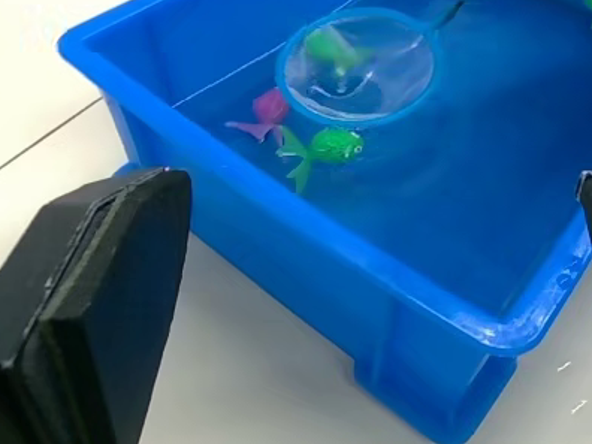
is the spot at pixel x=150, y=259 further away than 11 centimetres from cam No.
nearer the camera? the spot at pixel x=287, y=195 or the spot at pixel x=44, y=142 The spot at pixel x=287, y=195.
How far is the spot at pixel x=117, y=84 to the spot at pixel x=44, y=142? Round it. 11 centimetres.
Please give distance of the spot at pixel x=147, y=93 from the spot at pixel x=150, y=259. Round it. 14 centimetres.
Which one's further back, the spot at pixel x=117, y=84 or the spot at pixel x=358, y=199? The spot at pixel x=358, y=199.
In the actual world, the spot at pixel x=287, y=195 is how far from the spot at pixel x=358, y=199? Round it. 8 centimetres.
In this photo, does the spot at pixel x=133, y=93 lie less than 50 centimetres from the point the shot was taken from? Yes.
